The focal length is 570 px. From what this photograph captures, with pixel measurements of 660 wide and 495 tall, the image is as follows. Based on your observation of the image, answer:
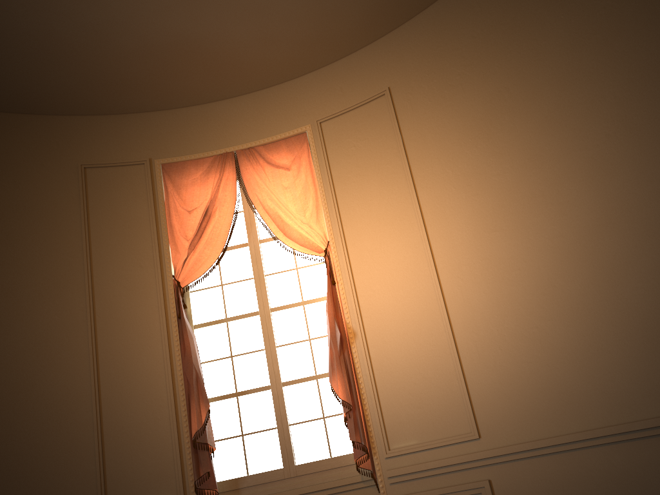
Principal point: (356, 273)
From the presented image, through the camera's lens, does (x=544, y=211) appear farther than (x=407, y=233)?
No

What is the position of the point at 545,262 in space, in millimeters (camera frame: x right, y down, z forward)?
(1233, -78, 3726)

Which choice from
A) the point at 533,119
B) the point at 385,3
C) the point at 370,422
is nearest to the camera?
the point at 533,119

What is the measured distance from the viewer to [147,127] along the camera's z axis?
5045 millimetres

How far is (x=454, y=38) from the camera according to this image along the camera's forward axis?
438 centimetres

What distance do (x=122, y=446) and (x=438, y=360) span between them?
2372 millimetres

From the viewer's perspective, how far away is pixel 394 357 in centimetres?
420

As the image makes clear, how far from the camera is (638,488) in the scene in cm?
323

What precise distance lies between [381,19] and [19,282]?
3.48 metres

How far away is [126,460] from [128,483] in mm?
162

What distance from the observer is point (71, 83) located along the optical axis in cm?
458

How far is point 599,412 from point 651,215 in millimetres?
1190

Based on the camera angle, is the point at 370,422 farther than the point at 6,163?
No

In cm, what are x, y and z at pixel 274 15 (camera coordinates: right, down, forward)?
(-62, -196, 433)

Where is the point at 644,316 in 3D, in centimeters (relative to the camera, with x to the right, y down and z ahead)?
(165, 24, 326)

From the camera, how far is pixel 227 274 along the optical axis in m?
4.87

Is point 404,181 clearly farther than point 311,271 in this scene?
No

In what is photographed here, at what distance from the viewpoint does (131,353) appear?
173 inches

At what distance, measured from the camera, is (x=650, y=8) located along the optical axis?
10.7 ft

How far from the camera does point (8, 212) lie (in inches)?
176

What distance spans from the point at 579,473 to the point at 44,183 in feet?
14.8

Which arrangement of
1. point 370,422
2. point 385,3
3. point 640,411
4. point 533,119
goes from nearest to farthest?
1. point 640,411
2. point 533,119
3. point 370,422
4. point 385,3

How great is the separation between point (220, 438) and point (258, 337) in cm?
84
